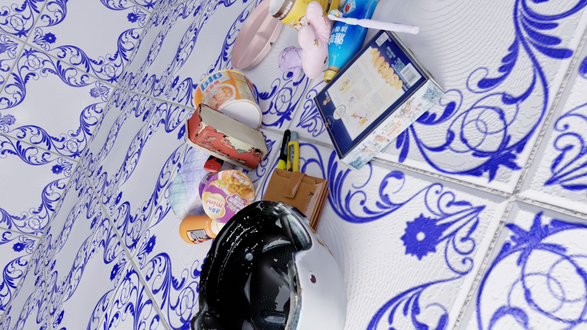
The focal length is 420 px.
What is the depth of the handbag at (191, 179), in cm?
103.2
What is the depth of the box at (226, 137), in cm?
88.9
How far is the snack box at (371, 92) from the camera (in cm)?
68.8
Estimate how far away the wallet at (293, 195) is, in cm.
73.9
